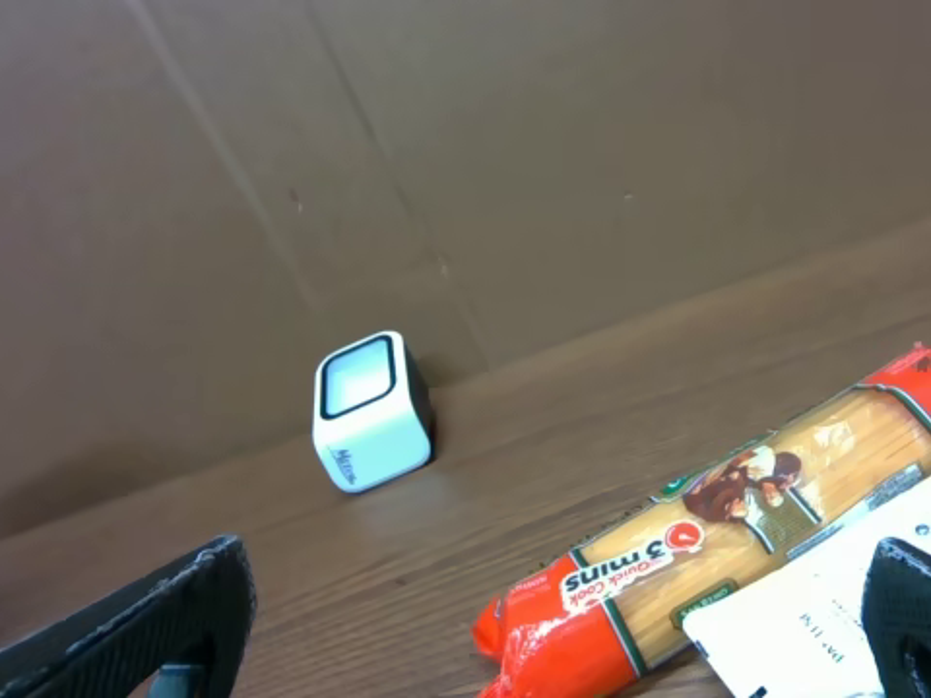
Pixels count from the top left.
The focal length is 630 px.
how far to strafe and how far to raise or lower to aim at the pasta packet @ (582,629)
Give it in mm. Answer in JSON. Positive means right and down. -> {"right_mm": 11, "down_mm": 158}
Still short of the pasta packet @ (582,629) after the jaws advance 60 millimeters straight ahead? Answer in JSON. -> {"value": true}
